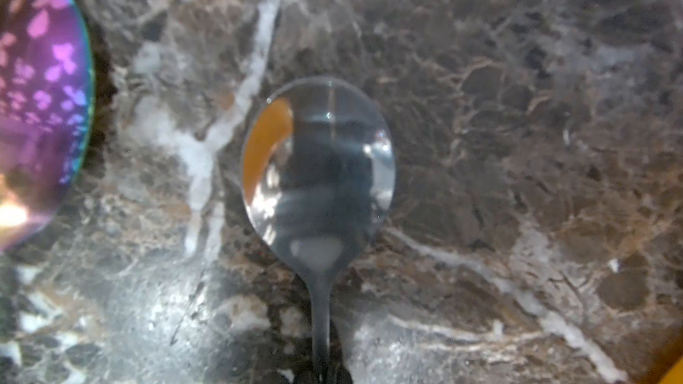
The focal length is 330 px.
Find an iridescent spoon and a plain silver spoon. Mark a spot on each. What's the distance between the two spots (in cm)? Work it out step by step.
Iridescent spoon: at (2, 92), depth ≈ 6.4 cm
Plain silver spoon: at (298, 219), depth ≈ 7.8 cm
Gap across the image ≈ 6.2 cm
Depth gap = 7.8 − 6.4 = 1.4 cm
Straight-line distance = √(gap across the image² + depth gap²) = √(6.2² + 1.4²) = 6.4 cm
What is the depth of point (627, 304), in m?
0.098
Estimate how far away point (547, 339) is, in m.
0.099
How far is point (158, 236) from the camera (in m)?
0.084
